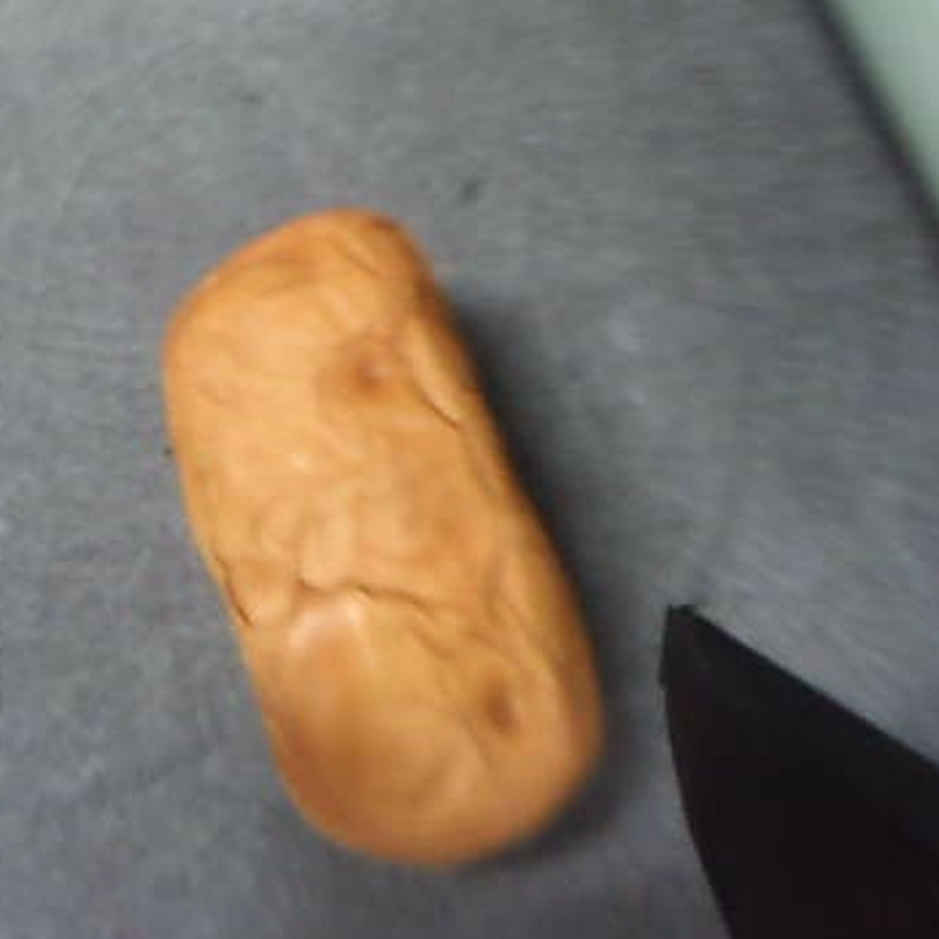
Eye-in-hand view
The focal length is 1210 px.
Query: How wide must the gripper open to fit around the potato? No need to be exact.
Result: ~4 centimeters
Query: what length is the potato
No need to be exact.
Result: ~9 centimeters
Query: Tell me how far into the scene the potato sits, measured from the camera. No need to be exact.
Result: ~16 centimeters
